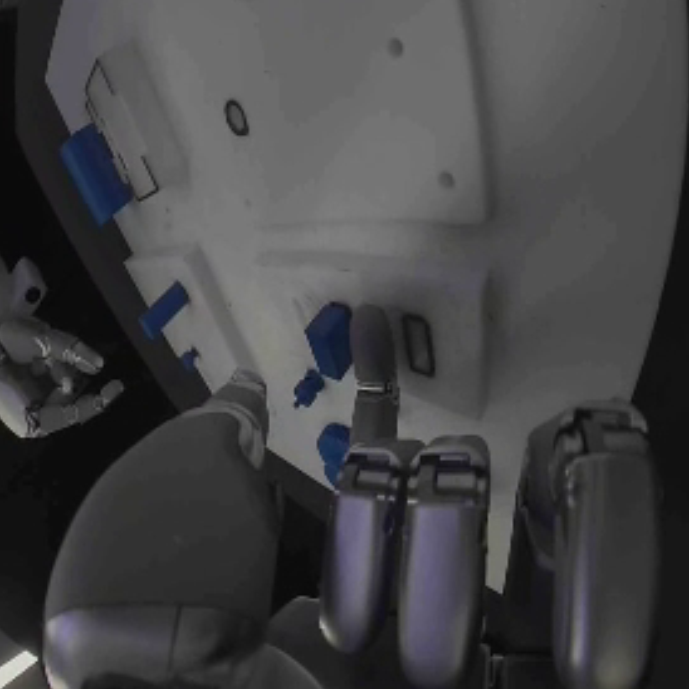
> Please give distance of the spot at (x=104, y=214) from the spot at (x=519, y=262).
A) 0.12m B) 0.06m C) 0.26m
C)
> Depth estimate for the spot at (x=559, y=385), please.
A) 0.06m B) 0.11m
B)
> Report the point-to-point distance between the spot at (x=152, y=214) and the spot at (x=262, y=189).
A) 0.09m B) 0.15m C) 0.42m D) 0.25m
B)
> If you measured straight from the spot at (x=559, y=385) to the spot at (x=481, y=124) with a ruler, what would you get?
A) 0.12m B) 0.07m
B)
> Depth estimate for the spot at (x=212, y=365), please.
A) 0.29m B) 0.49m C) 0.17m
A)
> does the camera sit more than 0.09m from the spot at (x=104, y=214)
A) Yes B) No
A)
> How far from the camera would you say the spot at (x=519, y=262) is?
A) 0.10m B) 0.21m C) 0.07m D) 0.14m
A)
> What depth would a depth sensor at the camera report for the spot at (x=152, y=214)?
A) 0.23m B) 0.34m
A)
